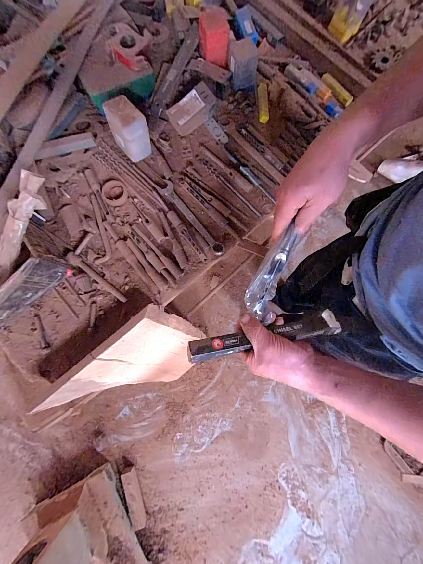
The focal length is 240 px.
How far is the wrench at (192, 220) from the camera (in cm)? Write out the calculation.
Edges: (164, 187), (223, 252)
Real size parallel to the image plane ≈ 19.5 cm
Apparent size = √((223 - 164)² + (252 - 187)²) = 88 px
Depth = focal length × real size / apparent size = 240 × 19.5 / 88 = 53.2 cm
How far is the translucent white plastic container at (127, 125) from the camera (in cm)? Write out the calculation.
Edges: (116, 96), (142, 159)
Real size parallel to the image plane ≈ 15.0 cm
Apparent size = √((142 - 116)² + (159 - 96)²) = 68 px
Depth = focal length × real size / apparent size = 240 × 15.0 / 68 = 52.9 cm
